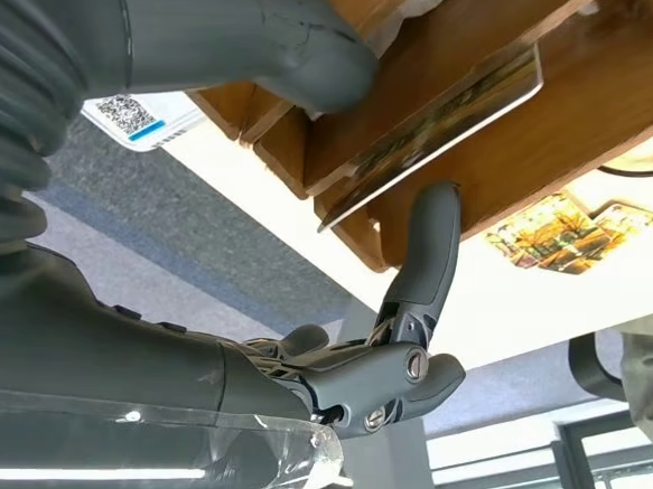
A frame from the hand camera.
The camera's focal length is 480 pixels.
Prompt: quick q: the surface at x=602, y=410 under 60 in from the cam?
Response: Nope.

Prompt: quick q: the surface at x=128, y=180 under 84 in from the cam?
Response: Yep.

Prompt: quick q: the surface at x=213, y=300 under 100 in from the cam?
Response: Yep.

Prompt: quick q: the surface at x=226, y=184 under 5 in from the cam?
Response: Nope.

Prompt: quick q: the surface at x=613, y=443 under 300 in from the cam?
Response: Yep.

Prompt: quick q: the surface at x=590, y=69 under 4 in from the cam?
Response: Nope.

